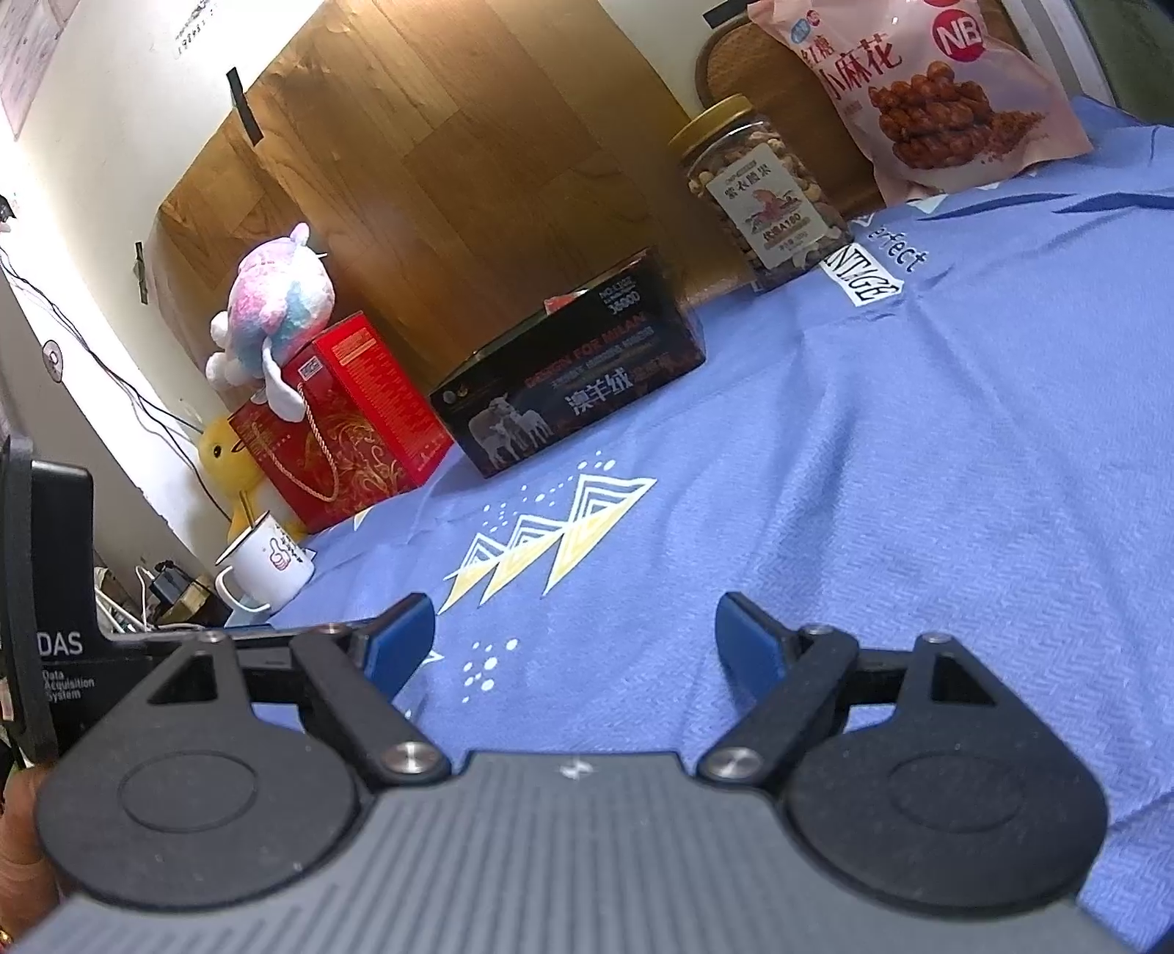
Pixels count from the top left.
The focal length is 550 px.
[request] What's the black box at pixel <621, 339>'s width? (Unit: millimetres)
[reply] 78 mm
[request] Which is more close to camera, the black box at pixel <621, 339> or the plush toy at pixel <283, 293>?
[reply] the black box
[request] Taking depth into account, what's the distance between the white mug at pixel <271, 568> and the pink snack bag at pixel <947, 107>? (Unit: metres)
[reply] 0.699 m
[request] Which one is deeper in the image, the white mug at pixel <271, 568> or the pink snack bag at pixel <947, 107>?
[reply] the white mug
